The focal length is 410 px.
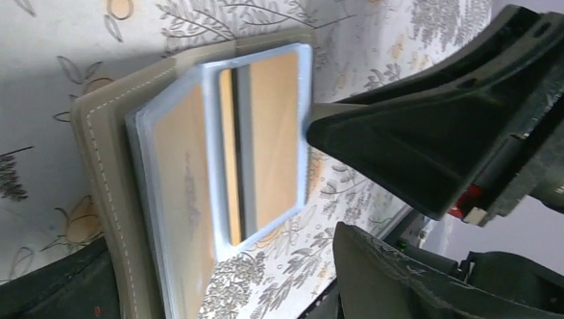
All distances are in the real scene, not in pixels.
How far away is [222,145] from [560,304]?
33.0 cm

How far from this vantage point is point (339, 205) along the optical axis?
0.320 meters

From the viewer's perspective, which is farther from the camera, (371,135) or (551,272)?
(551,272)

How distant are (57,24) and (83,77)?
0.056 feet

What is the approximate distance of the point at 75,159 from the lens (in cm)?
13.1

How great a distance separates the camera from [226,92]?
16.9 centimetres

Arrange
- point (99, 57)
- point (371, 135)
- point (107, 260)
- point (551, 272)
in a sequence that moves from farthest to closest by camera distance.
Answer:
1. point (551, 272)
2. point (371, 135)
3. point (99, 57)
4. point (107, 260)

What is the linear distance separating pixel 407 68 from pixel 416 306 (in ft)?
1.048

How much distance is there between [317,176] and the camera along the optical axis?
0.278 meters

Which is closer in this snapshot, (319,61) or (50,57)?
(50,57)

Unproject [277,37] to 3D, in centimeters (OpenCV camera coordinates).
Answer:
(-0.3, -5.9, 20.7)

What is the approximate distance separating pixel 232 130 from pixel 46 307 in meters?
0.116

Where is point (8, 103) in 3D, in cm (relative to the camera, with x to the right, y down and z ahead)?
(-7.7, -1.6, 11.1)

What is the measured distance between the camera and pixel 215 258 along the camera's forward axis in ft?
0.612

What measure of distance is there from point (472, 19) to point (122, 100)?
1.625 ft

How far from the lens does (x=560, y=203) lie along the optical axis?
0.212m

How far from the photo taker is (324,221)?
30.3 centimetres

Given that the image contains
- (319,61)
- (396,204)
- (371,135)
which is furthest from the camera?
(396,204)

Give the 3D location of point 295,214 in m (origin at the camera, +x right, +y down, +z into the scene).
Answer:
(0.007, 0.032, 0.241)

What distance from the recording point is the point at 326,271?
33.0 centimetres

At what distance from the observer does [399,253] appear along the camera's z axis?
4.45 inches

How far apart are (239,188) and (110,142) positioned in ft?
0.305

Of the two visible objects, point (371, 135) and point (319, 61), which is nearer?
point (371, 135)
